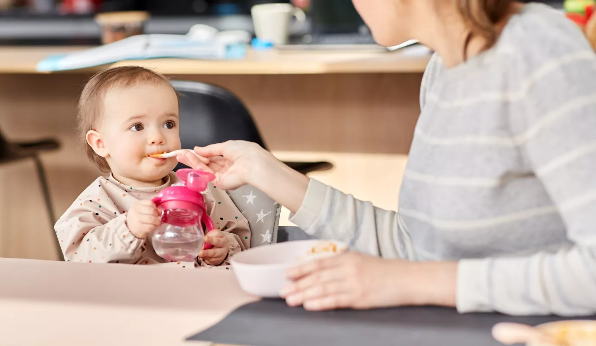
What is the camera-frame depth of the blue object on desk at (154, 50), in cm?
239.4
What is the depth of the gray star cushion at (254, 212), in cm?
185.2
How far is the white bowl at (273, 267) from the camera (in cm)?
147.6
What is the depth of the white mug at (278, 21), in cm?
280.1
